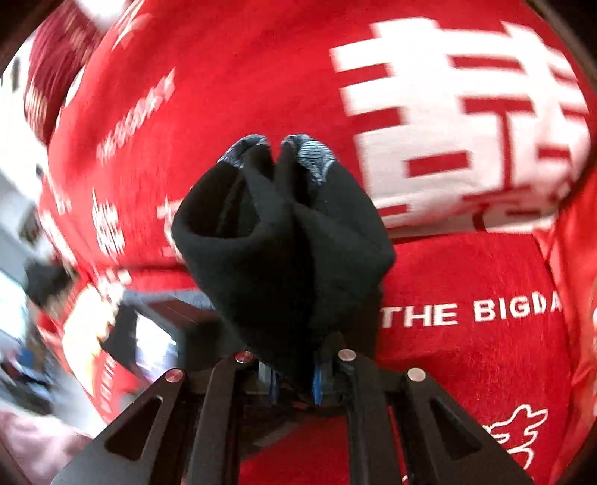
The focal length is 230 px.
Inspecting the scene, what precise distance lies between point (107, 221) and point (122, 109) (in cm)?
29.5

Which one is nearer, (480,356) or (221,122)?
(480,356)

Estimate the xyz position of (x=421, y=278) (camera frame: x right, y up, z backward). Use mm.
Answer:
(154, -29, -251)

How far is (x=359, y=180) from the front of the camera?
227 millimetres

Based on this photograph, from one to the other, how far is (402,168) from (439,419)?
0.714 ft

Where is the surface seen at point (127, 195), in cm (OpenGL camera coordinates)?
(-32.9, 11.7, -35.7)

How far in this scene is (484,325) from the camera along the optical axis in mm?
179

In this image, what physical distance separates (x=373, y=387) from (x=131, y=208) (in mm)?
486

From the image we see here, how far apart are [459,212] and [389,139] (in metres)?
0.124

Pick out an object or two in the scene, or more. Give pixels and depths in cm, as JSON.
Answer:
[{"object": "blanket", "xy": [466, 354], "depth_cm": 17.3}]

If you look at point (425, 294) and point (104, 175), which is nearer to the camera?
point (425, 294)

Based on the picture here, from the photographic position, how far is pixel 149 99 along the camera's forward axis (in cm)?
24.7

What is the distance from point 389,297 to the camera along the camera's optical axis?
25.7cm

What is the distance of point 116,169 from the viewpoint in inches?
13.34

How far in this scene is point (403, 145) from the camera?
0.617 ft

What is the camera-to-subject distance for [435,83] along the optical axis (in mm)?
138

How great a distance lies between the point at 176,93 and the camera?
0.765 ft
